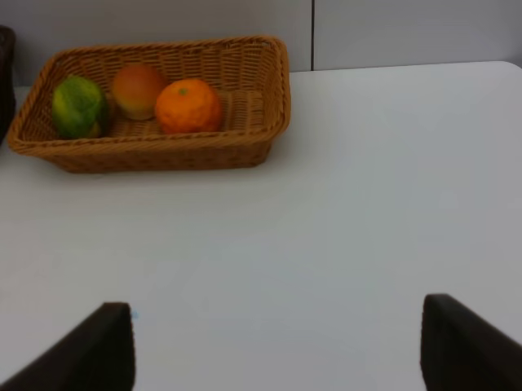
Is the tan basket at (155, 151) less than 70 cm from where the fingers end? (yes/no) yes
